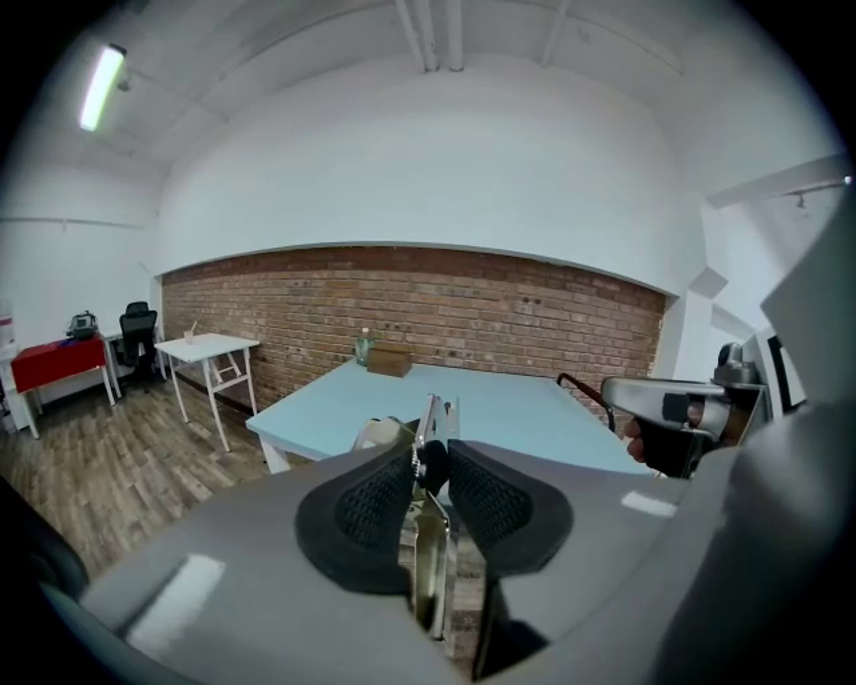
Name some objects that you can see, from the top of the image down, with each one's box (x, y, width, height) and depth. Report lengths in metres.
1. clear plastic bottle: [354, 328, 20, 39]; 1.006 m
2. brown cardboard box: [366, 341, 46, 36]; 0.930 m
3. white folding table: [246, 360, 405, 114]; 0.681 m

